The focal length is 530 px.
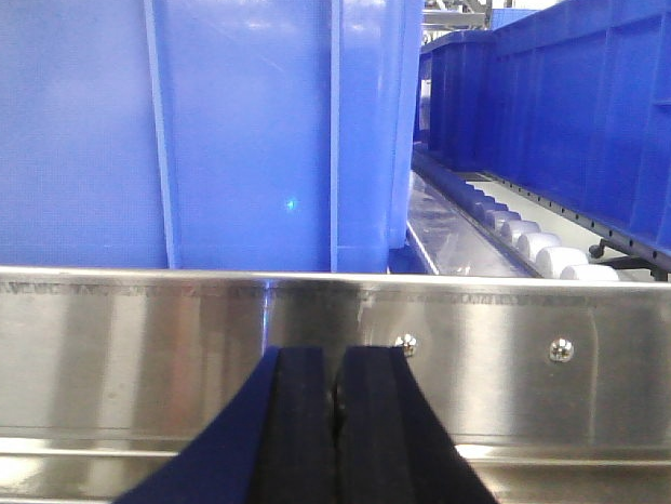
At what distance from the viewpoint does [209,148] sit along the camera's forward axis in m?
0.214

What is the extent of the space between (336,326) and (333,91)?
0.295 ft

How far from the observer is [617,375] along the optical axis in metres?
0.222

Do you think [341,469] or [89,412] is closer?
[341,469]

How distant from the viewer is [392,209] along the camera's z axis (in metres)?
0.243

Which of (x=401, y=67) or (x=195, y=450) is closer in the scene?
(x=195, y=450)

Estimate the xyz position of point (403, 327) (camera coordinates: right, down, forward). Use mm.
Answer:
(26, 28, 203)

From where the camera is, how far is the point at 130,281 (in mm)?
183

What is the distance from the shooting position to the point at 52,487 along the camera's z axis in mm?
195

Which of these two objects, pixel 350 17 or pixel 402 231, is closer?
pixel 350 17

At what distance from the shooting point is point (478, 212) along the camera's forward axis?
19.20 inches

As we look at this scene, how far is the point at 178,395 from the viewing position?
22.3cm

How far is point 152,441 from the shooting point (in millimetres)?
212

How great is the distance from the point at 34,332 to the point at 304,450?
17.4 centimetres

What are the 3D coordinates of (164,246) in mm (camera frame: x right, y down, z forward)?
(-71, -3, 220)

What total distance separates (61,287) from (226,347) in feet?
0.218

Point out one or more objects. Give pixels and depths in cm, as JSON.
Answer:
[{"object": "rail", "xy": [122, 352], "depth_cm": 20.9}, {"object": "blue bin", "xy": [209, 123], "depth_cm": 20.9}]

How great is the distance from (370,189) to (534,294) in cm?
8.0
